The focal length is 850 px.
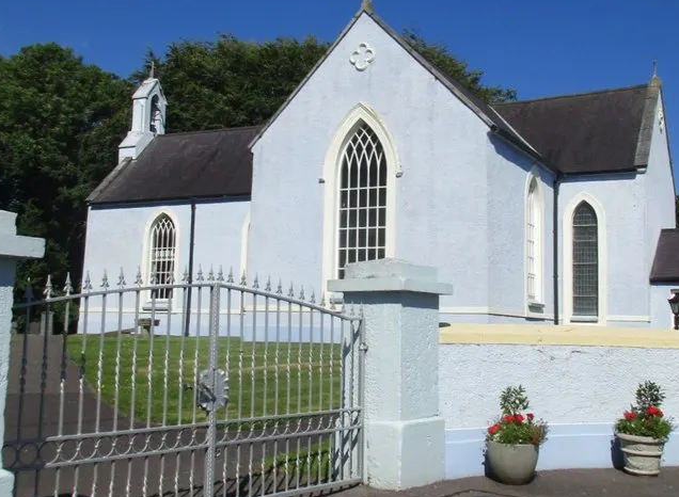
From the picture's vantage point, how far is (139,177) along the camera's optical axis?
103 ft

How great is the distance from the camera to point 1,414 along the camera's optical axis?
5.86 metres

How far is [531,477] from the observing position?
963cm

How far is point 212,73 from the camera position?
48.8m

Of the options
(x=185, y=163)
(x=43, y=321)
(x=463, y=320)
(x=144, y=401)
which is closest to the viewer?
(x=43, y=321)

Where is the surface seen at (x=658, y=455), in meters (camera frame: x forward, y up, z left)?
(10.07, -2.45, -3.77)

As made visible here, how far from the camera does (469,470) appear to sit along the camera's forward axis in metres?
9.92

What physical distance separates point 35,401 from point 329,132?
11.1 metres

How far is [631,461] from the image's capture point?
10.2m

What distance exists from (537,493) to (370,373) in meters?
2.20

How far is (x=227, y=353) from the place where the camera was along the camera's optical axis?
7689 mm

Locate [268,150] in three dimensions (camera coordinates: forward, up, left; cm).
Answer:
(2351, 272, 196)

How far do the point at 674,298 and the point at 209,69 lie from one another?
1274 inches

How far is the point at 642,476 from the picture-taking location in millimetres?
10096

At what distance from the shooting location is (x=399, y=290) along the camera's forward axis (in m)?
9.08

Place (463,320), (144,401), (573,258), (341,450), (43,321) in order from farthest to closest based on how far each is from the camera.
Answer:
(573,258), (463,320), (144,401), (341,450), (43,321)

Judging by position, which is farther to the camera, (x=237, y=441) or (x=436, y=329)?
(x=436, y=329)

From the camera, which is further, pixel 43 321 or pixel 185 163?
pixel 185 163

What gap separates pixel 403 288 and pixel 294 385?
211 inches

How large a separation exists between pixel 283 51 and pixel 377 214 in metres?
28.1

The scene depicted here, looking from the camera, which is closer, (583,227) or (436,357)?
(436,357)

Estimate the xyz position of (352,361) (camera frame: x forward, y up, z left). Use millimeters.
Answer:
(9322, -1221, -149)

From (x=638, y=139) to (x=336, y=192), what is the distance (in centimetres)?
923
